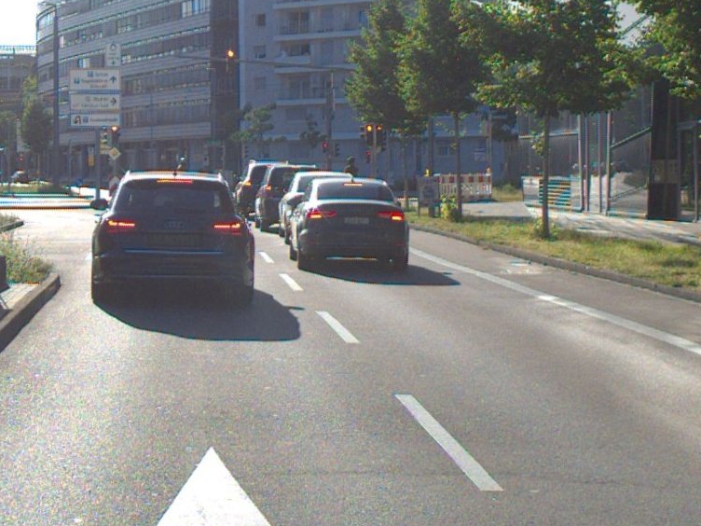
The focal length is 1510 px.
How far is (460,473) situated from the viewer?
317 inches

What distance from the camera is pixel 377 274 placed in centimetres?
2269

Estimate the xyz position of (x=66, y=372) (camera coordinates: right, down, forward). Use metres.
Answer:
(-2.14, 0.79, 11.28)

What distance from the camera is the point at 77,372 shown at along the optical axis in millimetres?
11256

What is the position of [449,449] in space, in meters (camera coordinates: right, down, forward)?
(0.55, 1.00, 8.65)

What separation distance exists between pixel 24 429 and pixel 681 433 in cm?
397

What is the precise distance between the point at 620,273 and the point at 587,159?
22.5m

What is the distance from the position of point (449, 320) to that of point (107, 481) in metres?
8.83

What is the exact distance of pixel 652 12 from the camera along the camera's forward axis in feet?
72.1

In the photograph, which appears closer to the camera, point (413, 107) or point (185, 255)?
point (185, 255)

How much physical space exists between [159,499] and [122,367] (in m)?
4.66

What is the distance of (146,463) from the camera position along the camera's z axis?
8.00 metres

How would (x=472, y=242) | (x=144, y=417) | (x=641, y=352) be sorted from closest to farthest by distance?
1. (x=144, y=417)
2. (x=641, y=352)
3. (x=472, y=242)

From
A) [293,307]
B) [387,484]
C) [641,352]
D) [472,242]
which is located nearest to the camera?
[387,484]

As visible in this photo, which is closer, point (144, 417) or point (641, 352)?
point (144, 417)

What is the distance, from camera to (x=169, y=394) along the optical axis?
1033cm

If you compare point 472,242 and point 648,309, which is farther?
point 472,242

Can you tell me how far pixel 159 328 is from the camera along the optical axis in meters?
14.3

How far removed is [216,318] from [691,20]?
861cm

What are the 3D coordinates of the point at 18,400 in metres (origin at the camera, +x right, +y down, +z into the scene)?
(-2.19, 0.87, 9.86)

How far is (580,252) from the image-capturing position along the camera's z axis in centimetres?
2639

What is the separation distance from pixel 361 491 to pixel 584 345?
21.7ft

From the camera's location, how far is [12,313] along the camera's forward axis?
14084 millimetres
